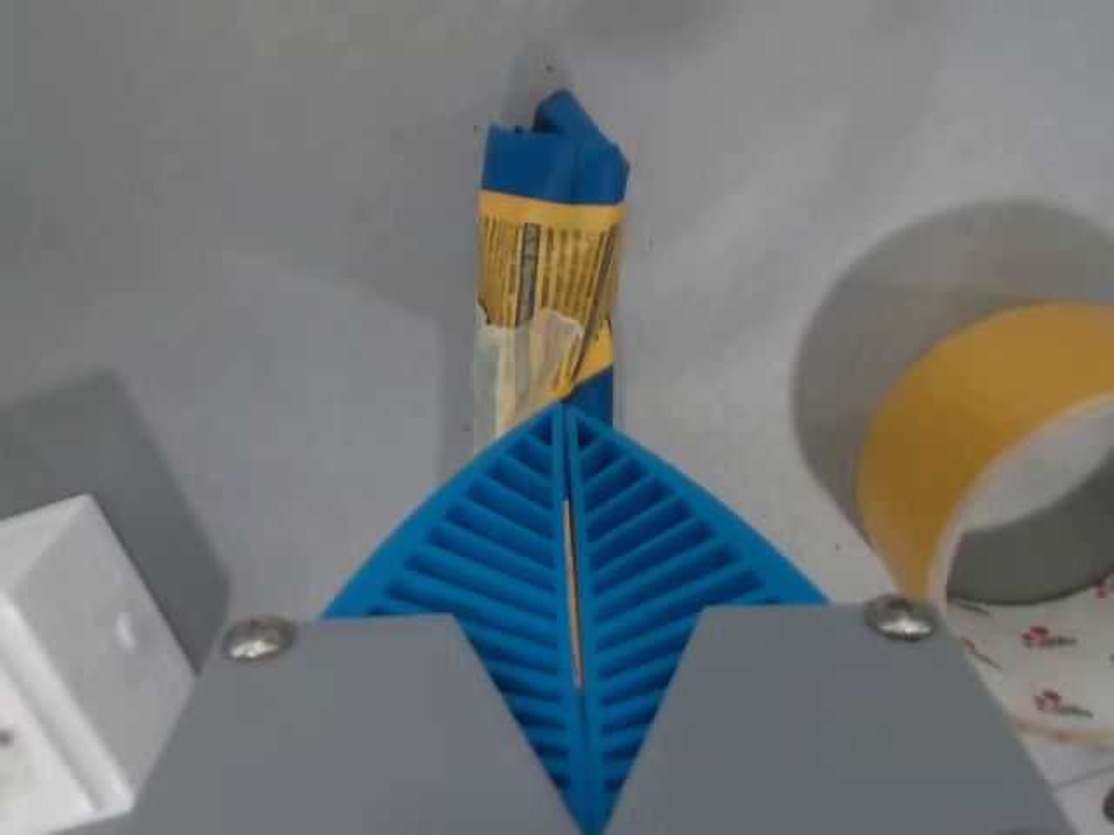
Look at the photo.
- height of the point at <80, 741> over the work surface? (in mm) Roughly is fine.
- 48 mm
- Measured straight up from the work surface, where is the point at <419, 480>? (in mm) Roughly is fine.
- 0 mm
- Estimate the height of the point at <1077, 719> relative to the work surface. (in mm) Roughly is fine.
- 47 mm
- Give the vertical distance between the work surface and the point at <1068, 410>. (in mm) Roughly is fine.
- 49 mm
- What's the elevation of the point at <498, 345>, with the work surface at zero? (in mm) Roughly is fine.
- 34 mm
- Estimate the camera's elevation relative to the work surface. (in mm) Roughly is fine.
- 230 mm
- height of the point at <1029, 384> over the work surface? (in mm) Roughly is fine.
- 35 mm
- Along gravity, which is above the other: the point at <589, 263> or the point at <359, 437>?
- the point at <589, 263>
